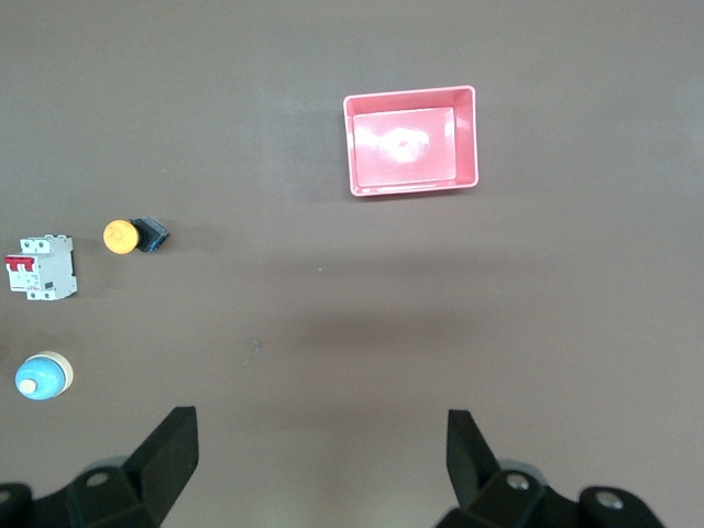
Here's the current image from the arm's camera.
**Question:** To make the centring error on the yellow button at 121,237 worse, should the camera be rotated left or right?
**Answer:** right

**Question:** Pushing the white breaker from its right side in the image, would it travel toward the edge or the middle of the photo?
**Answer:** the edge

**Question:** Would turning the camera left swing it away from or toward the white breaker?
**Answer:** toward

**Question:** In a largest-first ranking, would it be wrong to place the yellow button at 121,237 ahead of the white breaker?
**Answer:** yes

